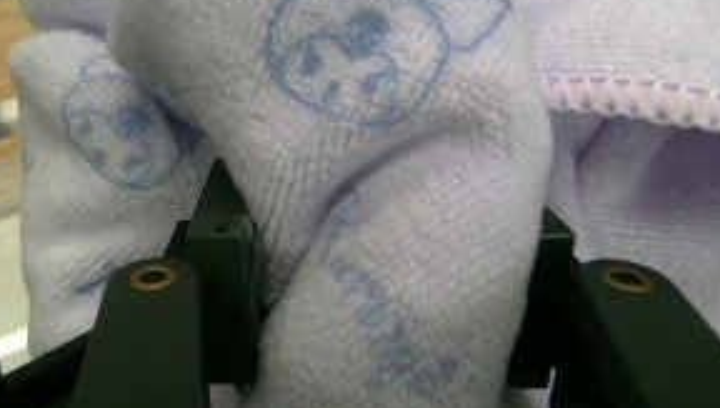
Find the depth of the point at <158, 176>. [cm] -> about 9 cm
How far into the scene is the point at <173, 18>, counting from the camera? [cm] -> about 7 cm
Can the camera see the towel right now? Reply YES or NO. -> YES
